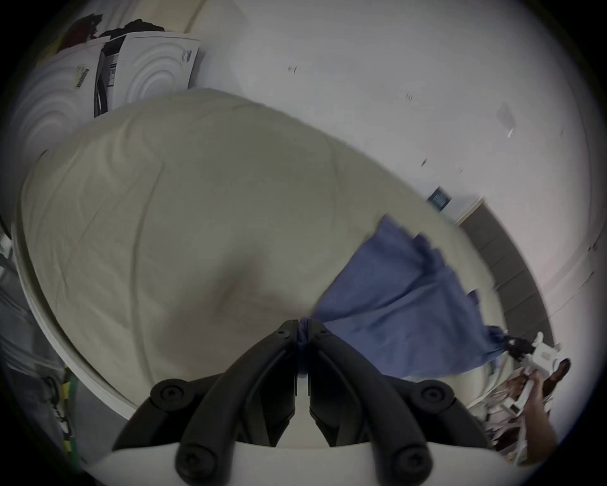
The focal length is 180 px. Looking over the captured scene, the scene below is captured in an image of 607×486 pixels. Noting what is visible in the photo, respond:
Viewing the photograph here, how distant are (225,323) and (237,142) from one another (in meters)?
0.376

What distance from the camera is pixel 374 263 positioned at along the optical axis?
10.90 inches

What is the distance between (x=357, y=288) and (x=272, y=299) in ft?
0.390

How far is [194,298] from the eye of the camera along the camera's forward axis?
0.157 metres

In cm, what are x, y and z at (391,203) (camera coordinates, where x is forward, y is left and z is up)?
(44.7, -23.9, 10.9)

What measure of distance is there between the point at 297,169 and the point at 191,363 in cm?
37.9

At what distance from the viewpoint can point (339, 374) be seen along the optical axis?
5.9 cm

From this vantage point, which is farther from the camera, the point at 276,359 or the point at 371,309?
the point at 371,309

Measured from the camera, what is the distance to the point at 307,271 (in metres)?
0.227

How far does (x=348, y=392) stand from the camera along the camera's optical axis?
0.166 ft

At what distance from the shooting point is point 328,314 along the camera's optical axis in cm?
20.2

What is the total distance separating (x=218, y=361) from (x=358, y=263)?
8.82 inches

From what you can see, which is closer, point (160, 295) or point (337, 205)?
point (160, 295)

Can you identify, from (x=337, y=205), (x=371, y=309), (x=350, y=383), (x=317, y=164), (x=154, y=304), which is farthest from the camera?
(x=317, y=164)

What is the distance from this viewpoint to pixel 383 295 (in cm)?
24.8

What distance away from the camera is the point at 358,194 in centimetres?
39.8

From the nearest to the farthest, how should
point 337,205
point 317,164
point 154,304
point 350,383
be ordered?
point 350,383
point 154,304
point 337,205
point 317,164

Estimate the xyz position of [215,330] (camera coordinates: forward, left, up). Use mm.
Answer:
(148, 85, -84)

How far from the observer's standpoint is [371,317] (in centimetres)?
22.1

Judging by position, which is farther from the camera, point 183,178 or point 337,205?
point 337,205

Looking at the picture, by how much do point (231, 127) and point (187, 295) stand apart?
0.446m

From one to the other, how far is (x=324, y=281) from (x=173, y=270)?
18.3 cm

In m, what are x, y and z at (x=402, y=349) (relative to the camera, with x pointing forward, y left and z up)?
(0.213, -0.148, -0.157)
